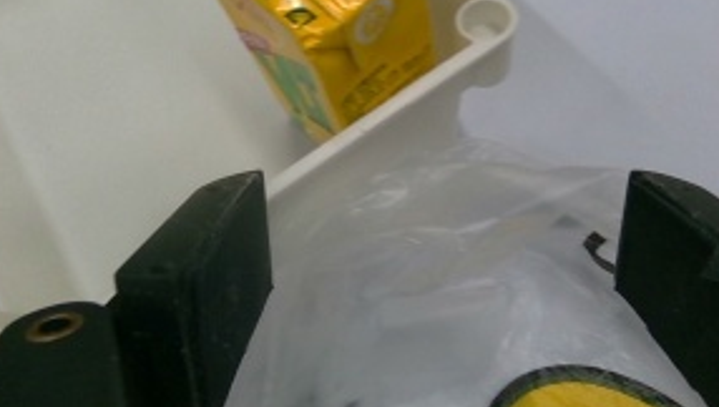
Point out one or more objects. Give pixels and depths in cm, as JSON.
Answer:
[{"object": "bag", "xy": [448, 405], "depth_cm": 20.1}, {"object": "carton", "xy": [310, 16], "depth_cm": 14.2}]

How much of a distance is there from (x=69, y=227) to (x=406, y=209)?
0.184 metres

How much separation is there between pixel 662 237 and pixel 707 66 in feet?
0.630

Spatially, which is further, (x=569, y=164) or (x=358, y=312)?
(x=569, y=164)

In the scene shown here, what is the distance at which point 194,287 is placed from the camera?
71 mm

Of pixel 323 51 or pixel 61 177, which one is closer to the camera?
pixel 323 51

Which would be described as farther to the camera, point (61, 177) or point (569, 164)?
point (61, 177)

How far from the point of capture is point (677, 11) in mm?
241

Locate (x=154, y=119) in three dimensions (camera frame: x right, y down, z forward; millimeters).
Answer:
(-99, -41, 276)

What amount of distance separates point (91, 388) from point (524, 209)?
0.369 ft

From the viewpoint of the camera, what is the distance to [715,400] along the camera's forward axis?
7.4 centimetres

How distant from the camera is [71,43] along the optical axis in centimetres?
30.7

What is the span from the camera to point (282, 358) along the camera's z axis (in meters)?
0.192

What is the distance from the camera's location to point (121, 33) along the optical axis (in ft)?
0.991

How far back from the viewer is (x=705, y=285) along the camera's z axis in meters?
0.074

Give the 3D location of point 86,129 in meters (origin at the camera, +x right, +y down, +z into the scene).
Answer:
(-0.134, -0.037, 0.283)

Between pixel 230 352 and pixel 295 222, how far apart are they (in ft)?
0.316

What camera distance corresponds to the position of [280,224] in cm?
17.5
